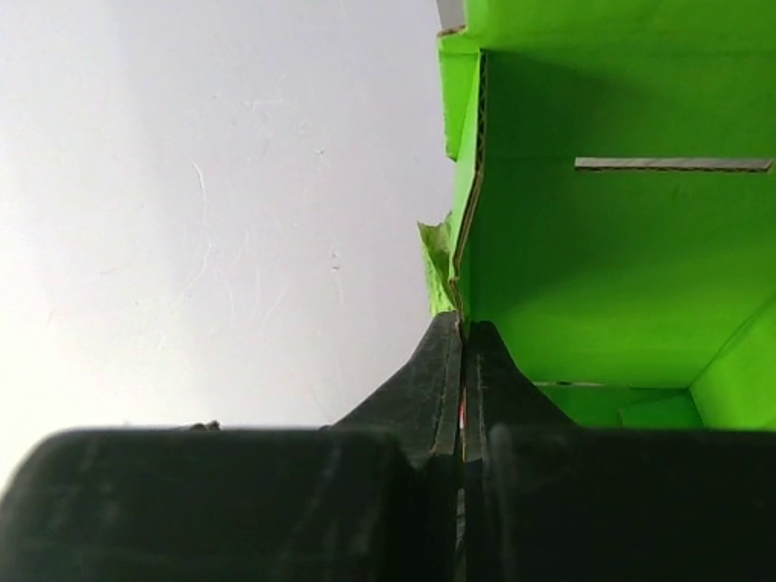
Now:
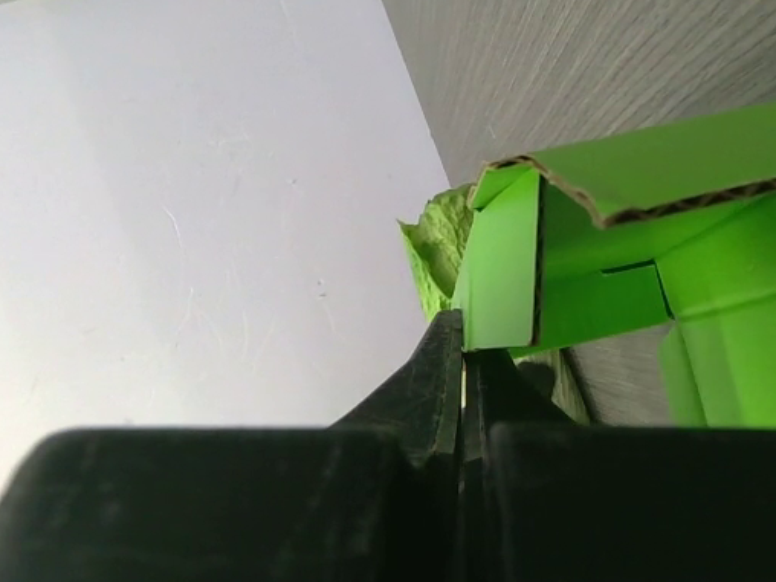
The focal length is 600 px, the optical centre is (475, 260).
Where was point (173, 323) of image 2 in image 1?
[189, 275]
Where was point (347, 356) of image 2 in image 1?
[352, 330]
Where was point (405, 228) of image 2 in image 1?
[424, 230]
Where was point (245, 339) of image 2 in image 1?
[256, 300]
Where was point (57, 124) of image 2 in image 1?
[97, 64]
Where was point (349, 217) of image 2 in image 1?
[371, 195]
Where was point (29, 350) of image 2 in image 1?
[50, 283]
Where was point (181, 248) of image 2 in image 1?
[204, 203]
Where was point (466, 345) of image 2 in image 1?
on the gripper
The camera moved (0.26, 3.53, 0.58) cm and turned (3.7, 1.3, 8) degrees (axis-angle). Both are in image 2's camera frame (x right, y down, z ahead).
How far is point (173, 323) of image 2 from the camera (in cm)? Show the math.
Match in image 1: (189, 275)
Lens distortion: small
Without the rotation = (189, 275) rotated by (-3.7, -1.3, -8) degrees = (178, 356)
Shift in y = 356 − 323 = 33 px
Pixels from centre = 356 − 260 = 96 px
Depth = (focal length × move down − pixels from centre × move ahead) / shift = (600 × 3.53 − 96 × 0.58) / 33 = (2118 − 55.68) / 33 = 2062.32 / 33 = 62.5 cm
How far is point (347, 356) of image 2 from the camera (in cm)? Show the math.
Match in image 1: (352, 330)
Lens distortion: small
Without the rotation = (352, 330) rotated by (-3.7, -1.3, -8) degrees = (350, 388)
Shift in y = 388 − 356 = 32 px
Pixels from centre = 388 − 260 = 128 px
Depth = (focal length × move down − pixels from centre × move ahead) / shift = (600 × 3.53 − 128 × 0.58) / 32 = (2118 − 74.24) / 32 = 2043.76 / 32 = 63.9 cm
